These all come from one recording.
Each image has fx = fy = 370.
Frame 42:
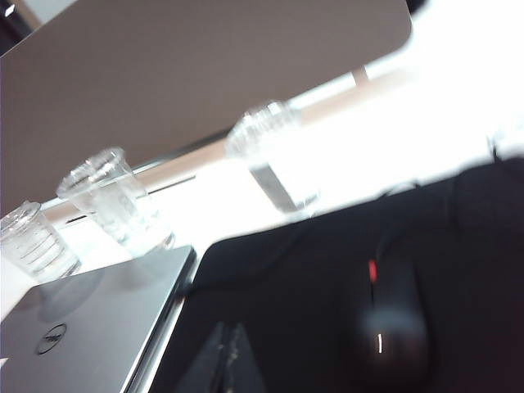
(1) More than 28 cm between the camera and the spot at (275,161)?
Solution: Yes
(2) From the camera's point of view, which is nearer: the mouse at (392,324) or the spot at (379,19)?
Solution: The mouse at (392,324) is nearer the lens.
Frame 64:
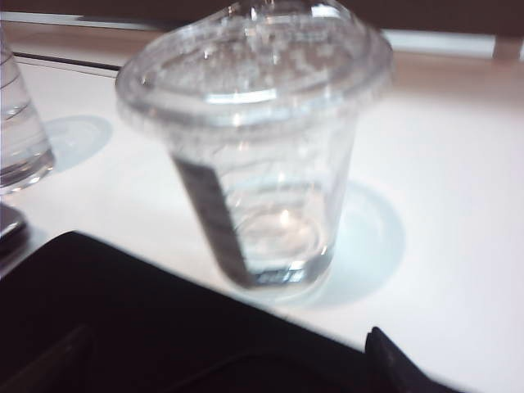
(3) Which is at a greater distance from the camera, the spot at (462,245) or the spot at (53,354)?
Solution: The spot at (462,245) is further away.
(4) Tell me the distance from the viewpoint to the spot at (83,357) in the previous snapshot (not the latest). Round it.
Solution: Maybe 39 cm.
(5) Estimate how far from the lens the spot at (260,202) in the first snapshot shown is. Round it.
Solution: The spot at (260,202) in the first snapshot shown sits about 52 cm away.
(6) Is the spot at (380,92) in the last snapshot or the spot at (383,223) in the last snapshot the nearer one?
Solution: That's the spot at (383,223) in the last snapshot.
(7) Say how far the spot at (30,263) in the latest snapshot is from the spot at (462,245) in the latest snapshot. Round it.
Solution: 24 cm
